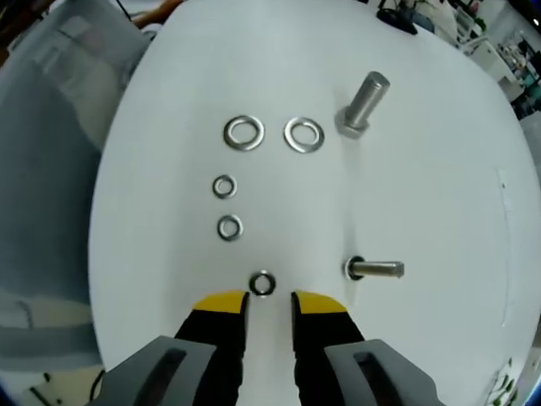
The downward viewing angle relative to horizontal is 76°.
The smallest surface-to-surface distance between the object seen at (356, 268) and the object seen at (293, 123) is 0.09 m.
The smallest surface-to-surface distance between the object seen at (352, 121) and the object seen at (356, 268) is 0.10 m.
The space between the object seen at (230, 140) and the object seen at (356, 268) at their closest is 0.11 m.
